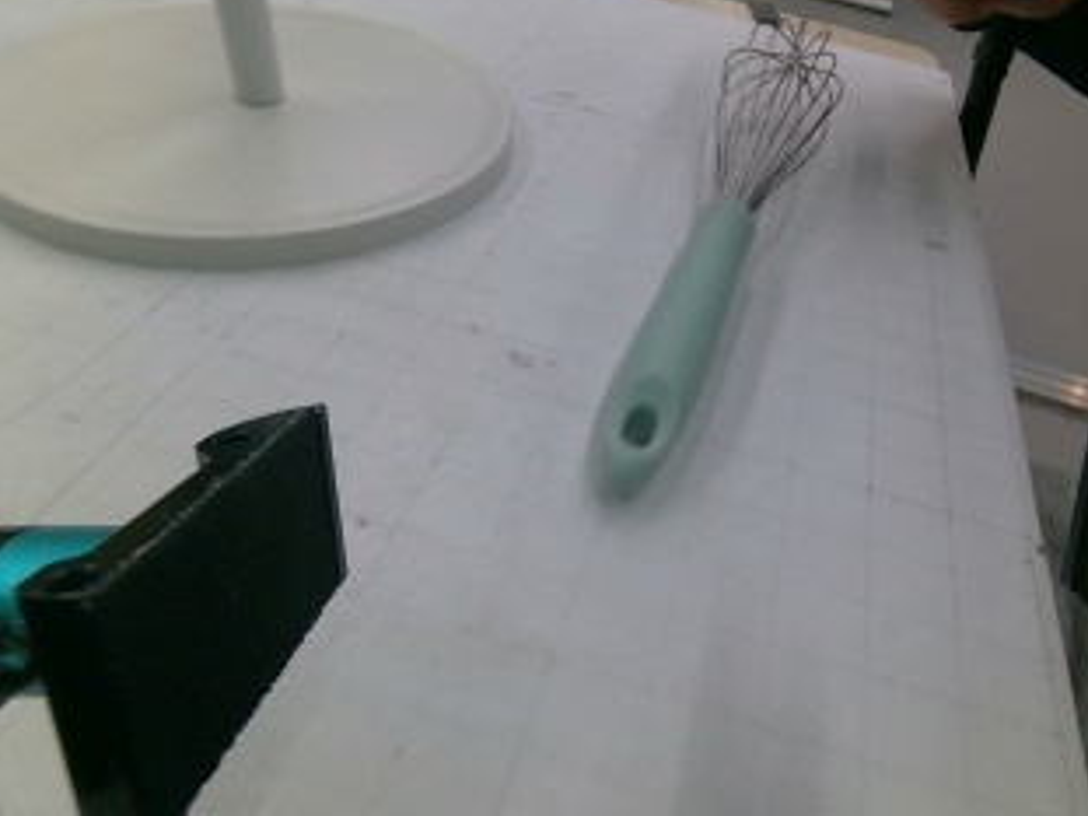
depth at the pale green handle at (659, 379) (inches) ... 8
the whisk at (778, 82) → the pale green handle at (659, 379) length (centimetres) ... 31
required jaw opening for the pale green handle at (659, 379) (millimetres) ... 25
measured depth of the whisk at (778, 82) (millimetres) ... 449
